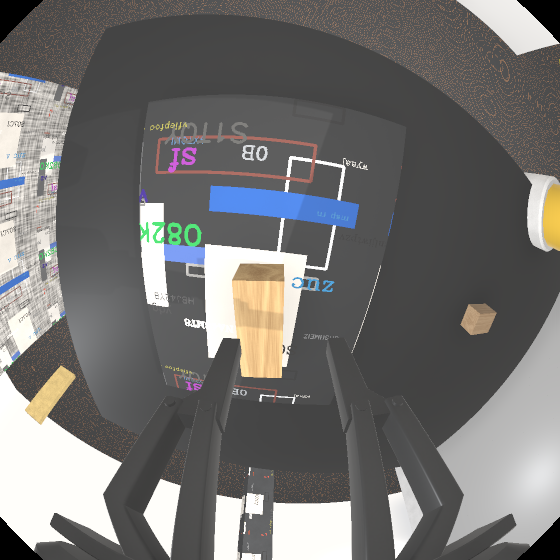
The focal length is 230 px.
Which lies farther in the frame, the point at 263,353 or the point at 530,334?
the point at 530,334

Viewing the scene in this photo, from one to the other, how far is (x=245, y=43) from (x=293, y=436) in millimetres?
413

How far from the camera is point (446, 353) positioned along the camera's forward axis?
20.2cm

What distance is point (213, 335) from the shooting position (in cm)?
17.1

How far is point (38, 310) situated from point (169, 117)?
599mm

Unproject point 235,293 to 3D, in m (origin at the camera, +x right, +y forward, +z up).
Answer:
(-0.025, 0.125, -0.007)

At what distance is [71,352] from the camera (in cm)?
124.1

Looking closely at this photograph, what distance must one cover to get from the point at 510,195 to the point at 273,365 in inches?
10.66

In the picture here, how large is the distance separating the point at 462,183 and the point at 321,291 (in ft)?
0.492

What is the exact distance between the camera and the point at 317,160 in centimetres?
12.1

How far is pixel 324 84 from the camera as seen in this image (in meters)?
0.111

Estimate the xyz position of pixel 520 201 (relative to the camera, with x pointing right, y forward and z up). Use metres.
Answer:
(0.250, 0.130, 0.081)

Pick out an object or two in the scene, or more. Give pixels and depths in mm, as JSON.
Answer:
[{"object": "block", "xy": [259, 318], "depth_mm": 131}, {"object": "book", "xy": [263, 211], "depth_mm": 133}]

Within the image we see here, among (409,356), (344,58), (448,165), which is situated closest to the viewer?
(344,58)

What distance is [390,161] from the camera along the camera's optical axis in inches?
4.67

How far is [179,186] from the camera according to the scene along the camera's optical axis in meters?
0.126

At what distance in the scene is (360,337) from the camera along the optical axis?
189 mm
